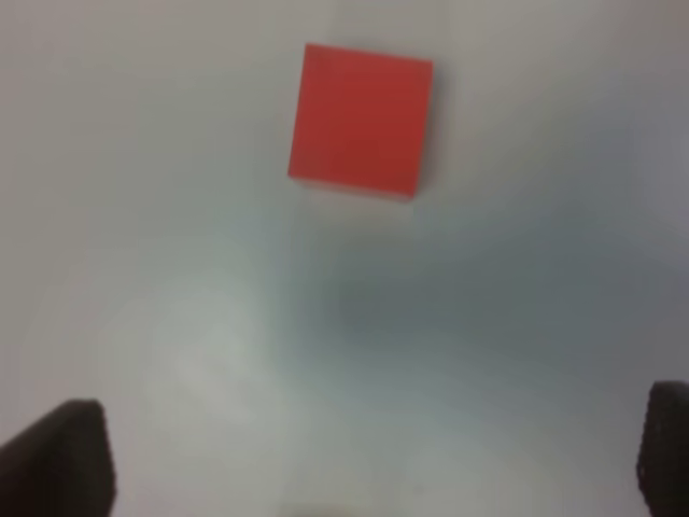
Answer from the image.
distance to the spot at pixel (560, 92) minus distance to the red cube near (361, 120) - 1.5 in.
the spot at pixel (13, 419) z distance from camera - 9.2 in.
the red cube near (361, 120) / the spot at pixel (279, 235) distance - 2.3 in.
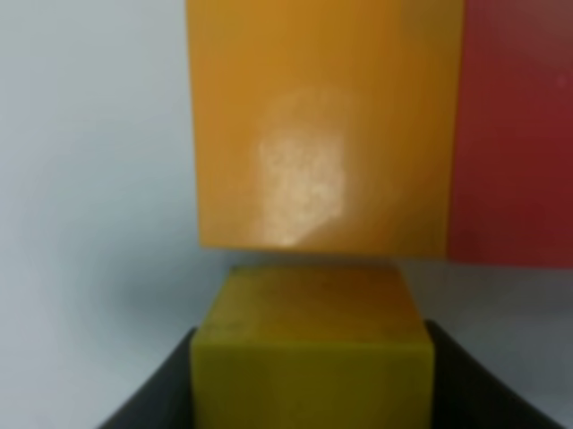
the spot at pixel (299, 100) z distance from camera - 4.3 in.
the spot at pixel (91, 84) / the spot at pixel (147, 315) distance - 2.4 in.
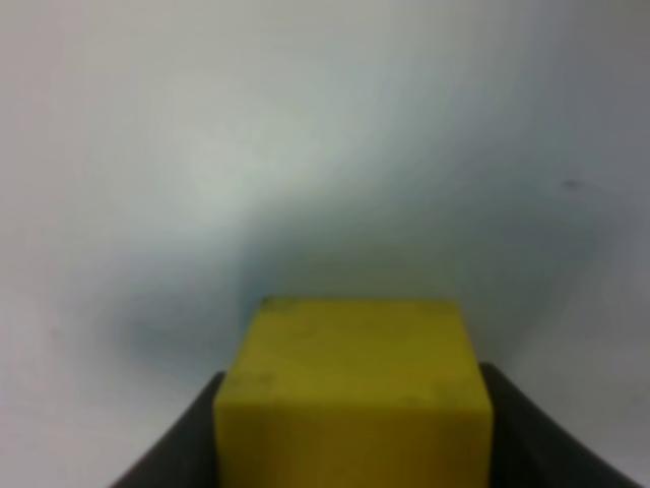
the cube near (350, 377) z distance from camera - 4.2 in.
the spot at pixel (236, 245) / the cube near (350, 377) distance - 1.4 in.
